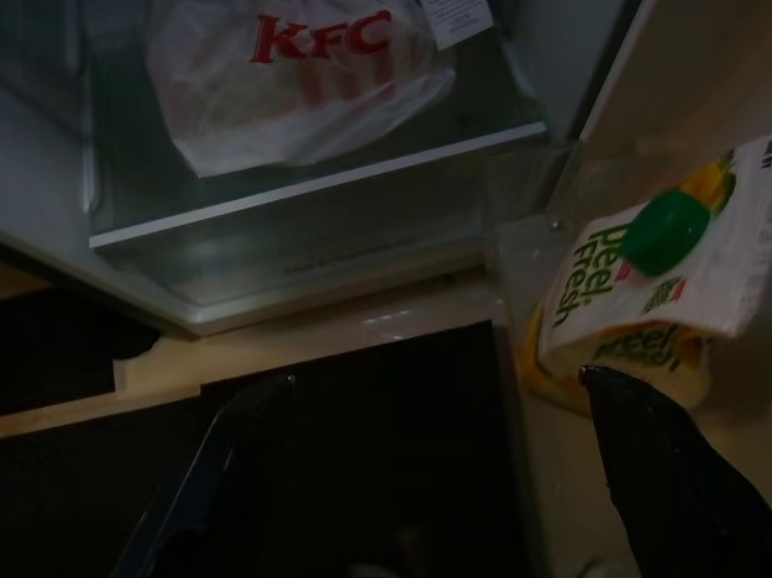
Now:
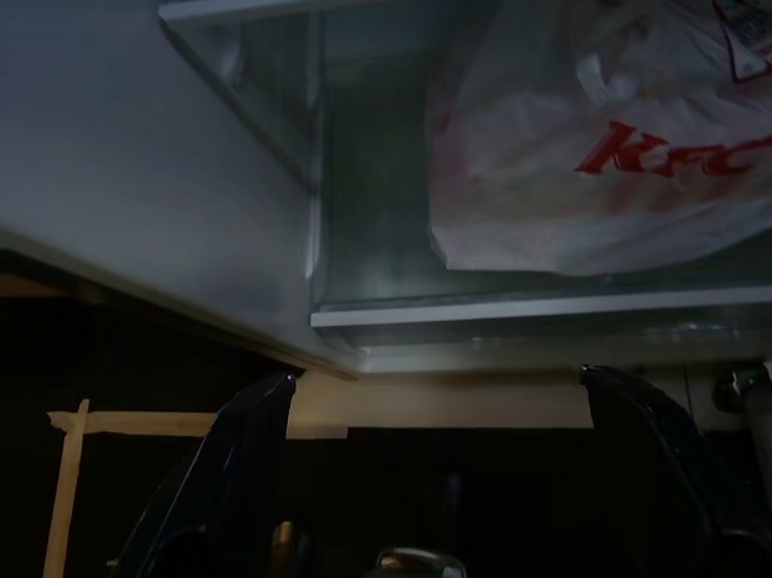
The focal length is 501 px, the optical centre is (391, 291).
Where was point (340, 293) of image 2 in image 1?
[118, 221]
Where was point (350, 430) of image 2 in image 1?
[202, 387]
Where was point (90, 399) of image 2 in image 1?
out of view
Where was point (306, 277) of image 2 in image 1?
[84, 210]
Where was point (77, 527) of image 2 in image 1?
out of view
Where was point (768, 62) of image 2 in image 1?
out of view
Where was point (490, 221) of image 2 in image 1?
[217, 126]
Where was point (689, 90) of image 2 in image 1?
out of view
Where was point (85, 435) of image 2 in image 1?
out of view
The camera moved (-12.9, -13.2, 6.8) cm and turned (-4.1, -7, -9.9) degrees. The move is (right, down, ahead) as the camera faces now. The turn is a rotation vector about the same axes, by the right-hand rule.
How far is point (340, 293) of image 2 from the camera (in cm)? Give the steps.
Same point in image 1: (118, 221)
Lens distortion: small
With the camera's turn undone = (118, 221) rotated by (4.1, 7, 9.9) degrees = (207, 150)
Parallax in y = 150 − 293 = -143 px
Pixels from centre = 150 − 291 = -141 px
Depth = (focal length × move down − pixels from centre × move ahead) / parallax = (501 × (-13.2) − (-141) × 6.8) / (-143) = (-6613.2 − (-958.8)) / (-143) = -5654.4 / (-143) = 39.5 cm
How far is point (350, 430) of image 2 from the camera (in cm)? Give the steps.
Same point in image 1: (202, 387)
Lens distortion: small
With the camera's turn undone = (202, 387) rotated by (4.1, 7, 9.9) degrees = (260, 320)
Parallax in y = 320 − 430 = -110 px
Pixels from centre = 320 − 291 = 29 px
Depth = (focal length × move down − pixels from centre × move ahead) / parallax = (501 × (-13.2) − 29 × 6.8) / (-110) = (-6613.2 − 197.2) / (-110) = -6810.4 / (-110) = 61.9 cm
